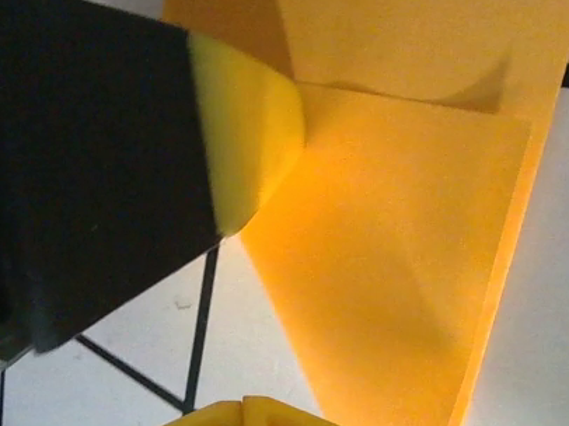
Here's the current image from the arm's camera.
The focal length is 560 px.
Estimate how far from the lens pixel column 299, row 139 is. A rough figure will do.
12 cm
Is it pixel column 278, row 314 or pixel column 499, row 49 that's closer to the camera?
pixel column 499, row 49
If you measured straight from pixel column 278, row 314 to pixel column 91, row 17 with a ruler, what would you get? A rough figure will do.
8 cm
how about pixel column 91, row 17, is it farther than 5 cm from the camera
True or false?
true
